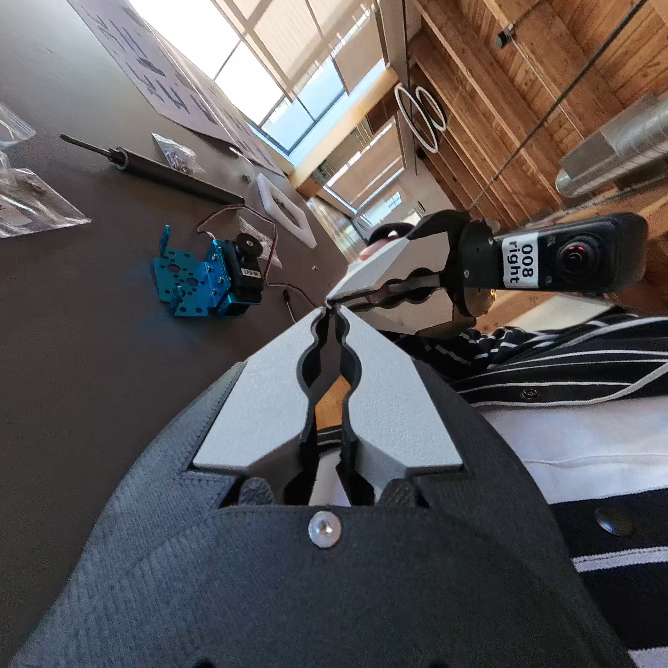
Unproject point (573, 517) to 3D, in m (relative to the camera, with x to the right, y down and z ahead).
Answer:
(0.140, 0.107, 0.164)

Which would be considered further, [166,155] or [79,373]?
[166,155]

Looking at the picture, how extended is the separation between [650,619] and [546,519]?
0.132 m

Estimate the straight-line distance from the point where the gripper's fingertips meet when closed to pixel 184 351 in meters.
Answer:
0.099

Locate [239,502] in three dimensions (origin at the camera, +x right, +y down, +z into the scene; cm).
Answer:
(-1.9, 3.5, 5.8)

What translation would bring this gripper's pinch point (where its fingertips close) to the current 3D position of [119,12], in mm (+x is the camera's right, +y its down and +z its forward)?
(-317, -461, 261)

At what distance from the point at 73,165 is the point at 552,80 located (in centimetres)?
418.8

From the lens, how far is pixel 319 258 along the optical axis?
54.2cm

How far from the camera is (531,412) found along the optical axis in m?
0.240

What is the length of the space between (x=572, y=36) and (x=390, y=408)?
4.411 m

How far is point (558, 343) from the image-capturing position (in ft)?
0.977

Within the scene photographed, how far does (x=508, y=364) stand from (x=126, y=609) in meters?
0.345

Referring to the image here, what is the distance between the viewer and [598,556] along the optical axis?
14.0cm

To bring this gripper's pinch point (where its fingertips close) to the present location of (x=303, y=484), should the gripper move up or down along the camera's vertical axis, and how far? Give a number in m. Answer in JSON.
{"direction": "down", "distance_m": 0.121}

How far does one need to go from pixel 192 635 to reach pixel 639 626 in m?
0.179

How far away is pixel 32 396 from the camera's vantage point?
0.109m

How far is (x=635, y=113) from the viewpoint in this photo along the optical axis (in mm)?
2021

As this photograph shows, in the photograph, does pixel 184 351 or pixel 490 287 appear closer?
pixel 184 351

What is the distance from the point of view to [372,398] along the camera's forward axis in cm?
8.1

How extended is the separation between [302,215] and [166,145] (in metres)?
0.294

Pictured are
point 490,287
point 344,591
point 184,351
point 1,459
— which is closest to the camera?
point 344,591

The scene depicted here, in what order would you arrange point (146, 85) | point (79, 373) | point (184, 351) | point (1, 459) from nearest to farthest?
point (1, 459) < point (79, 373) < point (184, 351) < point (146, 85)

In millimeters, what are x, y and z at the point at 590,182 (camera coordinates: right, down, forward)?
(2312, -1367, 2522)

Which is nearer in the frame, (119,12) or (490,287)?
(490,287)

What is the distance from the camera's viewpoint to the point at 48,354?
0.121m

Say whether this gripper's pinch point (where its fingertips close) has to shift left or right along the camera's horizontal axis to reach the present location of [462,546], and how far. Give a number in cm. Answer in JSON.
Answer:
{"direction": "right", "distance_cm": 2.2}

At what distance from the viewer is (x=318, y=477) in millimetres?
220
